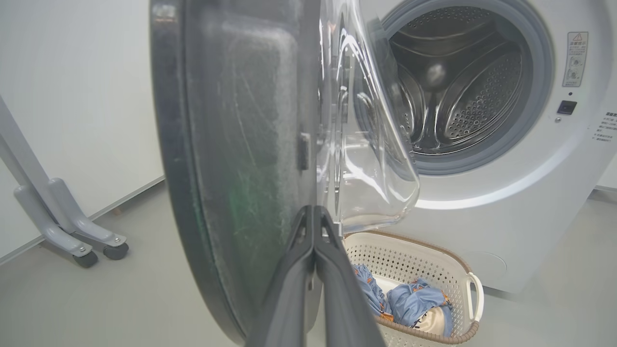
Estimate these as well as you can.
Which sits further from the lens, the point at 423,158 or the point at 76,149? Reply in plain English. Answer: The point at 76,149.
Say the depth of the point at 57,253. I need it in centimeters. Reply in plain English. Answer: The camera is 74.0cm from the point at 57,253.
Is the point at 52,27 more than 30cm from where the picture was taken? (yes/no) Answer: yes
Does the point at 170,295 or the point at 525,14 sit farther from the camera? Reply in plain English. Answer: The point at 170,295 is further away.
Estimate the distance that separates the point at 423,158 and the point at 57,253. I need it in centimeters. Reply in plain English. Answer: About 114.8cm.
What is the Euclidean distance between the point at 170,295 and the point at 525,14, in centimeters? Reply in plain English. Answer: 93.8cm or so.
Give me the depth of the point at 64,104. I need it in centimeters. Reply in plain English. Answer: The camera is 65.9cm from the point at 64,104.
